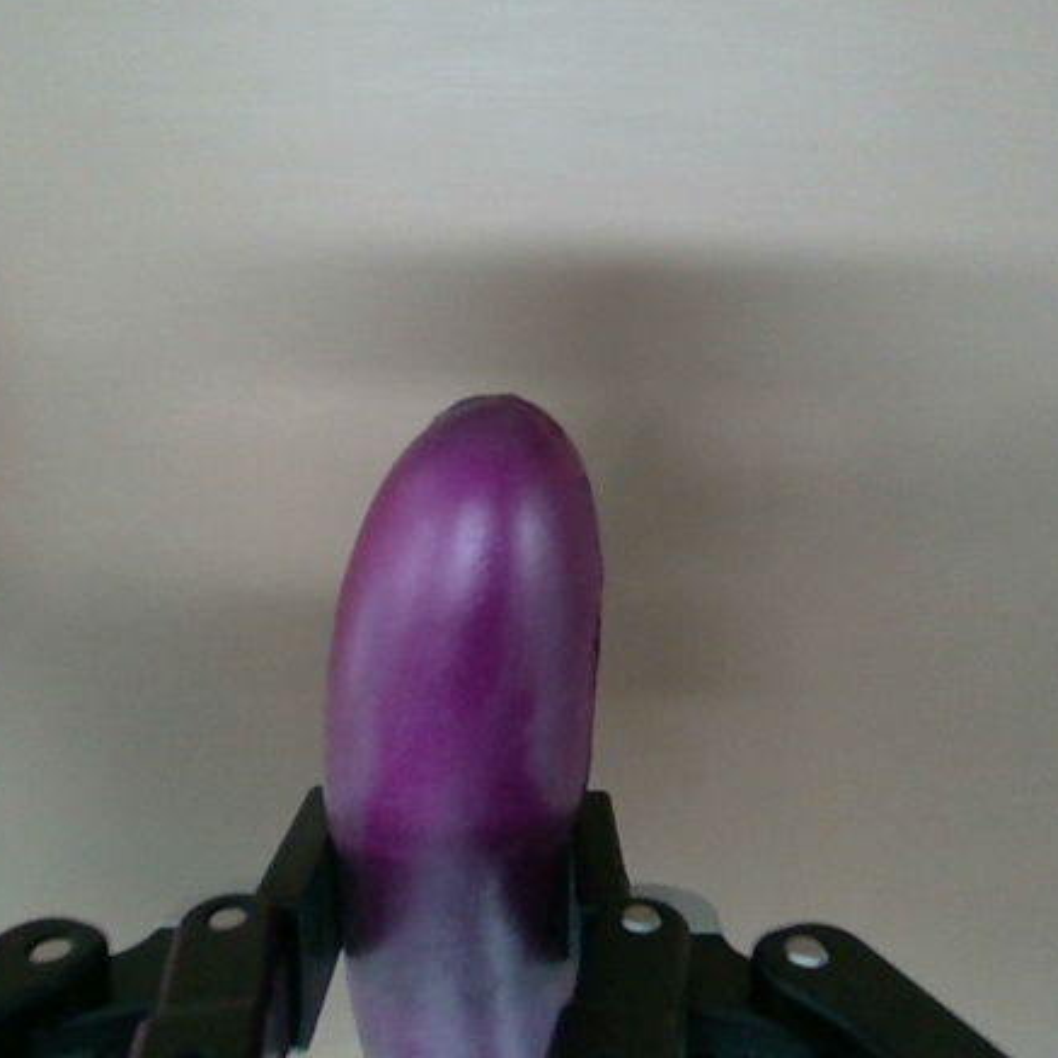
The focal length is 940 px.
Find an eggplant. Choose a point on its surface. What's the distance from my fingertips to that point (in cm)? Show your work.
Where the fingertips would meet: at (457, 842), depth ≈ 16.4 cm
Eggplant: at (468, 611), depth ≈ 12.0 cm
Ahead = object depth − fingertip depth = 12.0 − 16.4 = -4.4 cm
Right of the fingertips ≈ 0.4 cm
Down from the fingertips ≈ -4.6 cm
Distance = √(ahead² + right² + down²) = √((-4.4)² + 0.4² + (-4.6)²) = 6.4 cm
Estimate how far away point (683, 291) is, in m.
0.23
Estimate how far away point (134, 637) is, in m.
0.27
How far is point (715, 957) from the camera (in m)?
0.12
